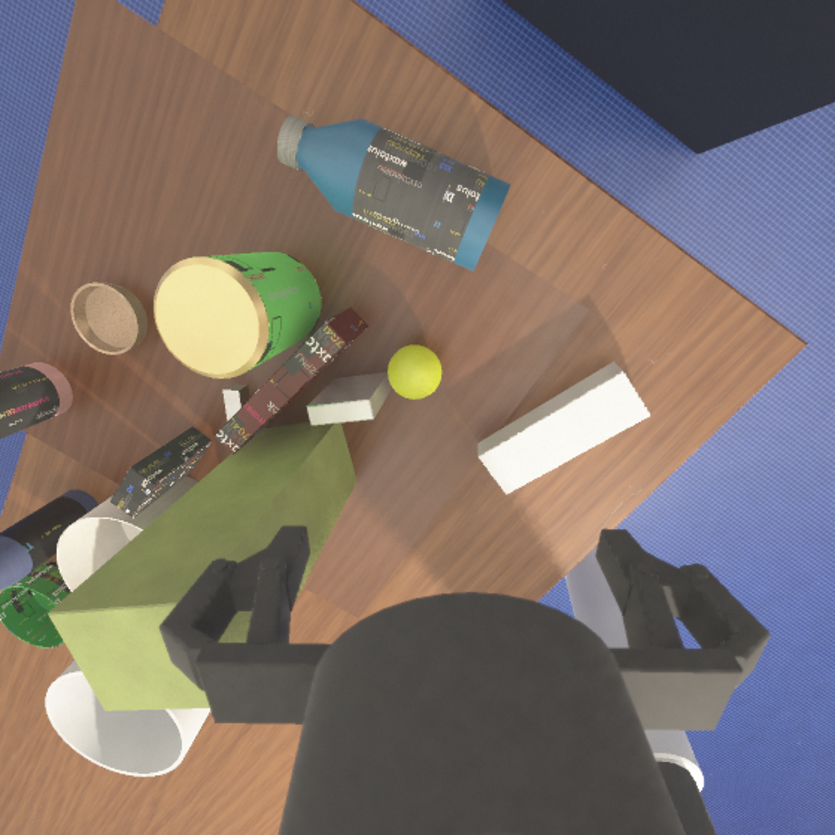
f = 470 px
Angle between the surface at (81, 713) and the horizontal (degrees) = 90
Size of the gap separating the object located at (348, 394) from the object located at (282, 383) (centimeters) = 1.2
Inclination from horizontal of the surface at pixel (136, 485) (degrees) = 0
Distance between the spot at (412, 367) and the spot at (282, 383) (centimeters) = 9.5
